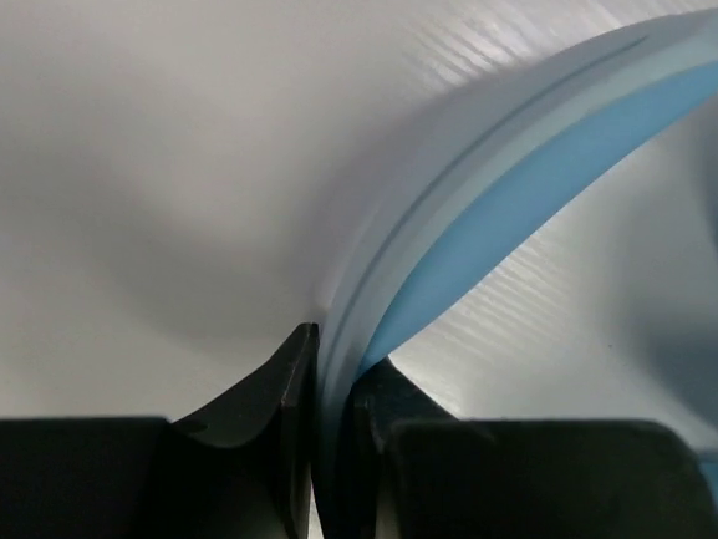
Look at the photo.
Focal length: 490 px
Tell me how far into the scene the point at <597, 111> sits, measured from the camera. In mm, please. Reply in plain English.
The depth of the point at <597, 111> is 78 millimetres.
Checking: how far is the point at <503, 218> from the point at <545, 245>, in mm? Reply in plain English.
From the point at <503, 218> to the point at <545, 245> it is 63 millimetres.
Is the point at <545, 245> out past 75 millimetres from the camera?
Yes
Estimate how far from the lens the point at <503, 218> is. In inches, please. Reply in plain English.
From the lens, the point at <503, 218> is about 3.7 inches away.
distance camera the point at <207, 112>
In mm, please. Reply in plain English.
The z-distance from the camera to the point at <207, 112> is 131 millimetres.
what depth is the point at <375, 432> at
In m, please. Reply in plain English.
The point at <375, 432> has a depth from the camera of 0.070 metres.
